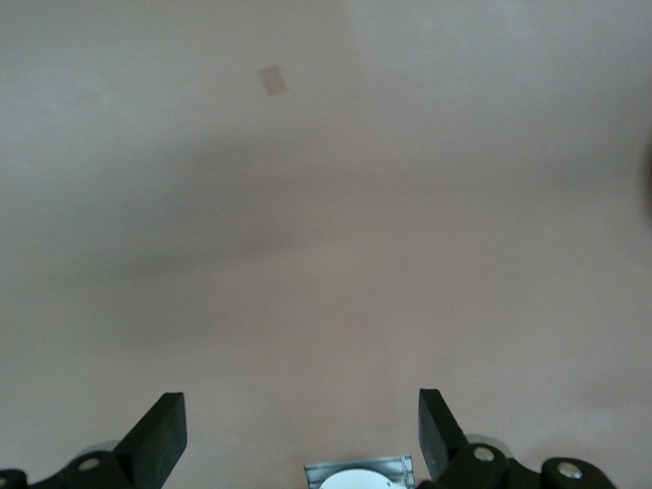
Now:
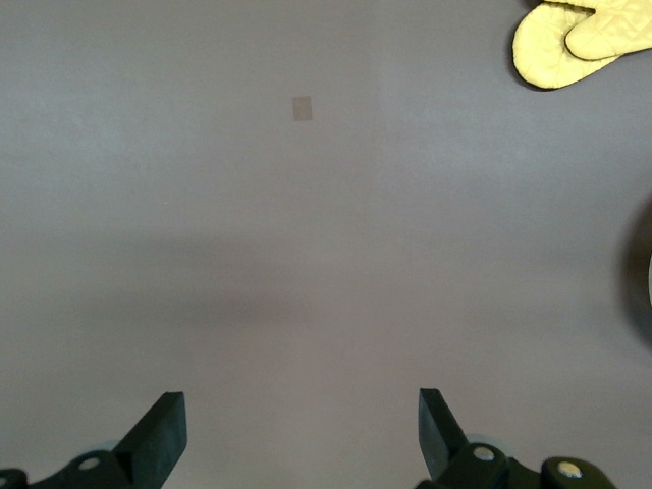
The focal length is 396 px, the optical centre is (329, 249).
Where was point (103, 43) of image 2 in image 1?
[46, 58]
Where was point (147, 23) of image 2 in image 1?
[83, 24]
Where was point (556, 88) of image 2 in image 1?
out of view
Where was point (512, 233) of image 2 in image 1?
[523, 166]
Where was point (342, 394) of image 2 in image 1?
[376, 348]
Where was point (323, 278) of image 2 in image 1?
[335, 249]
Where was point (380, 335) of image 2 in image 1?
[402, 291]
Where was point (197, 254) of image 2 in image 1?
[208, 251]
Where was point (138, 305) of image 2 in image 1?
[168, 306]
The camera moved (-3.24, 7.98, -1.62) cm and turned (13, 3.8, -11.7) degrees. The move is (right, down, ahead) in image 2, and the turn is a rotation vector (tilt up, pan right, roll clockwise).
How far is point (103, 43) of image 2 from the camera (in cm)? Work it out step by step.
Match in image 1: (46, 58)
Lens distortion: small
With the camera's turn undone = (46, 58) rotated by (-13, -3.8, 11.7) degrees = (68, 101)
Shift in y = 101 - 43 = 58 px
Pixels from centre = 101 - 249 = -148 px
Depth = (focal length * move down - pixels from centre * move ahead) / shift = (396 * 7.98 - (-148) * (-1.62)) / 58 = (3160.08 - 239.76) / 58 = 2920.32 / 58 = 50.4 cm
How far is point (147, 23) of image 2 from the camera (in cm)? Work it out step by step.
Match in image 1: (83, 24)
Lens distortion: small
With the camera's turn undone = (83, 24) rotated by (-13, -3.8, 11.7) degrees = (114, 82)
Shift in y = 82 - 23 = 59 px
Pixels from centre = 82 - 249 = -167 px
Depth = (focal length * move down - pixels from centre * move ahead) / shift = (396 * 7.98 - (-167) * (-1.62)) / 59 = (3160.08 - 270.54) / 59 = 2889.54 / 59 = 49.0 cm
